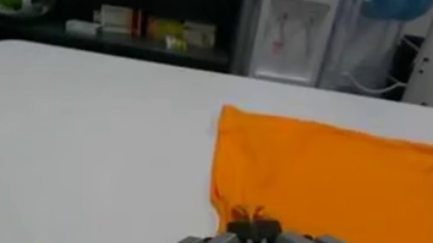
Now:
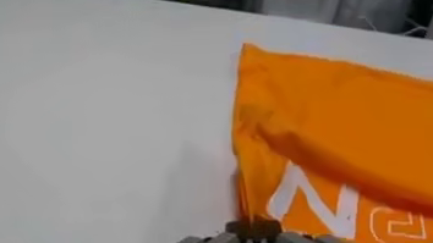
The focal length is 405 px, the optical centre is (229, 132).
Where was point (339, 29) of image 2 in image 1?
[313, 92]
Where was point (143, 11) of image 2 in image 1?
[135, 72]
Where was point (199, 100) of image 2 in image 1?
[181, 156]
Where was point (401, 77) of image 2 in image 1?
[365, 136]
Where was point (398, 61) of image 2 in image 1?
[364, 121]
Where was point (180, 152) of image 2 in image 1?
[160, 202]
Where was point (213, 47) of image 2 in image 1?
[196, 106]
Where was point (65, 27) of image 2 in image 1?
[64, 87]
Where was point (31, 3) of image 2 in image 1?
[34, 63]
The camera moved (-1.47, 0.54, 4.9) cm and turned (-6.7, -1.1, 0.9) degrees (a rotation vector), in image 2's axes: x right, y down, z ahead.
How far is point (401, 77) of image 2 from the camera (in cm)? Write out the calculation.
Same point in image 1: (365, 136)
Lens distortion: small
Corrected for the turn = (365, 136) rotated by (6.7, 1.1, -0.9) degrees = (374, 86)
Disparity in x = 374 − 401 = -27 px
Pixels from centre = 374 − 229 = 145 px
Depth = (focal length × move right − pixels from centre × move ahead) / disparity = (405 × (-1.47) − 145 × 4.9) / (-27) = (-595.35 − 710.5) / (-27) = -1305.85 / (-27) = 48.4 cm
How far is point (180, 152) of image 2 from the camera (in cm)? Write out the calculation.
Same point in image 1: (160, 202)
Lens distortion: small
Corrected for the turn = (160, 202) rotated by (6.7, 1.1, -0.9) degrees = (170, 155)
Disparity in x = 170 − 180 = -10 px
Pixels from centre = 170 − 229 = -59 px
Depth = (focal length × move right − pixels from centre × move ahead) / disparity = (405 × (-1.47) − (-59) × 4.9) / (-10) = (-595.35 − (-289.1)) / (-10) = -306.25 / (-10) = 30.6 cm
